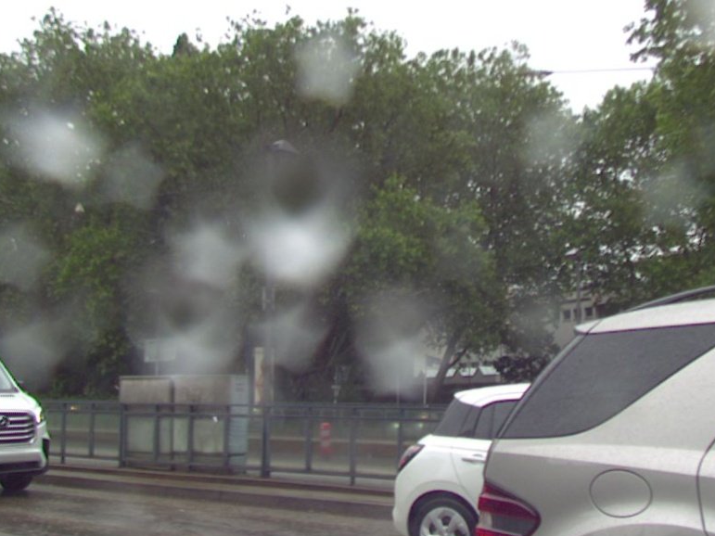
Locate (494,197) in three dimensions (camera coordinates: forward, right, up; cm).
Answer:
(5726, 834, 415)

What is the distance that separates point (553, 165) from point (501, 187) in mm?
4076

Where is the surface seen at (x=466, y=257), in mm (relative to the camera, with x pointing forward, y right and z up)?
(43868, 5088, 454)

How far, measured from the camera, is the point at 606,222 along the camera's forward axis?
54.0 meters

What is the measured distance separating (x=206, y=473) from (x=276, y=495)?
1.71 m

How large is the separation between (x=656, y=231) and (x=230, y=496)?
147ft

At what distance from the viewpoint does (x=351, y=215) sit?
4510cm

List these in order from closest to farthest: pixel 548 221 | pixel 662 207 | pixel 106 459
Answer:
pixel 106 459
pixel 662 207
pixel 548 221

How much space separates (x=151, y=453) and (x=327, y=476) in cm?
320

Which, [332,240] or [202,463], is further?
[332,240]

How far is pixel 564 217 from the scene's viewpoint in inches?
2132

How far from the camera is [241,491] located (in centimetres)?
1132

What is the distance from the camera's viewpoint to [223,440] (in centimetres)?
1260

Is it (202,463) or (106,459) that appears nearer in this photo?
(202,463)

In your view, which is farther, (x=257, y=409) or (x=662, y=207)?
(x=662, y=207)

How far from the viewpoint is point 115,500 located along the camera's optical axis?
11.0 meters

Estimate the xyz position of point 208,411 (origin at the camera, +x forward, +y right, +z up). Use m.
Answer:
(12.78, -2.09, -1.94)

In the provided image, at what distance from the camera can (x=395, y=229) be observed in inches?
1633

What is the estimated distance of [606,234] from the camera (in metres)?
53.4

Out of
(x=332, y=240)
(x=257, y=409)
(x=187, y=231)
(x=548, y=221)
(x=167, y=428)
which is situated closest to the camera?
(x=257, y=409)

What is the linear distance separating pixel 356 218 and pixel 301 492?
3157 centimetres

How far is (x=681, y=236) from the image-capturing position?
50220 mm

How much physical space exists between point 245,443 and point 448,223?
31496mm
